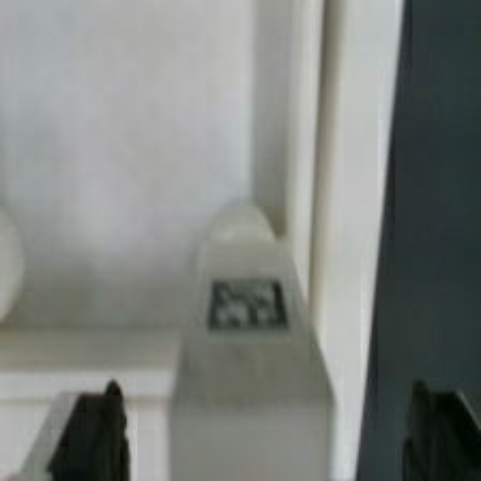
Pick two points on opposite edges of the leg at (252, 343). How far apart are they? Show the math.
Actual size ≈ 3.1 cm
Edge pixels: (185, 343), (314, 343)
Size in the image = 314 - 185 = 129 px
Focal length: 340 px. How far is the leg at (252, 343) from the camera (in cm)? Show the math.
Depth = focal length × actual size / size in the image = 340 × 3.1 / 129 = 8.2 cm
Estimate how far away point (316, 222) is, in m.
0.130
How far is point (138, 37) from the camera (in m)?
0.143
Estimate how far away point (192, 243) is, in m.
0.156
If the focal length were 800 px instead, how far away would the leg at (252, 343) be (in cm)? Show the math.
Depth = focal length × actual size / size in the image = 800 × 3.1 / 129 = 19.2 cm
